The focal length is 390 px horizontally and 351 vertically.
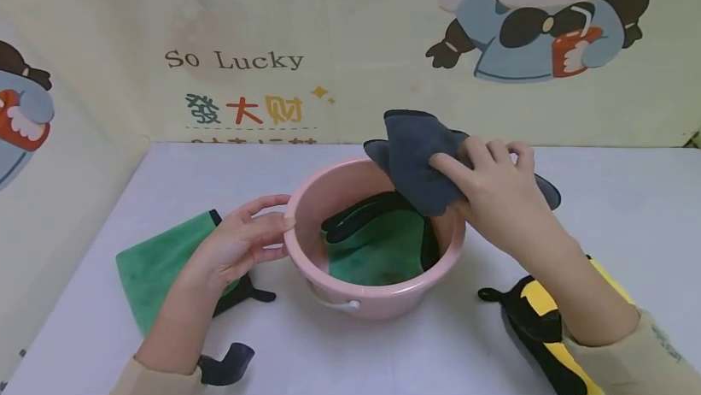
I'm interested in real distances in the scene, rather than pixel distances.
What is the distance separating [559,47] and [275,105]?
0.442m

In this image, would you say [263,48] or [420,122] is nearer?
[420,122]

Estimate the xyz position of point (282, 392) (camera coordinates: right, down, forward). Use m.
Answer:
(-0.076, 0.239, 0.475)

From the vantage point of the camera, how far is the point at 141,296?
1.742 feet

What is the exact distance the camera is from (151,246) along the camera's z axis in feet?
1.870

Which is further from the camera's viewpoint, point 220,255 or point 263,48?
point 263,48

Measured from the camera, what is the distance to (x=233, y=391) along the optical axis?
47.9 cm

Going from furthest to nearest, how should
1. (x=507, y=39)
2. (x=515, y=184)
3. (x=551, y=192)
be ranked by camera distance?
(x=507, y=39) > (x=551, y=192) > (x=515, y=184)

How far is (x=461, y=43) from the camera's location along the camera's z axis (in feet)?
1.750

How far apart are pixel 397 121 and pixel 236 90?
0.368 metres

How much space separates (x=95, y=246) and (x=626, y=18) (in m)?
0.830

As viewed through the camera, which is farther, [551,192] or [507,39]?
[507,39]

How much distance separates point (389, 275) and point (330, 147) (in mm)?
329

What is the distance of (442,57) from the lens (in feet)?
1.824

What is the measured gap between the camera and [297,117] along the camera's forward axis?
67.1 cm

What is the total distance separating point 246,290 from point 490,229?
355 millimetres

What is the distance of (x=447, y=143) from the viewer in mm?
375

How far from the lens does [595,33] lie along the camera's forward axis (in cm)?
50.9

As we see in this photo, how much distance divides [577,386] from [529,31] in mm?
470

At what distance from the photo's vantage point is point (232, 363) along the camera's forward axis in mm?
420

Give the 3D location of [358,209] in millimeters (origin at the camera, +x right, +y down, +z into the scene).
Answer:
(11, 17, 537)

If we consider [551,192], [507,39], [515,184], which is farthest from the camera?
[507,39]

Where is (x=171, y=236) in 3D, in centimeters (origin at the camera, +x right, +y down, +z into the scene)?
(-25.5, 6.0, 58.1)
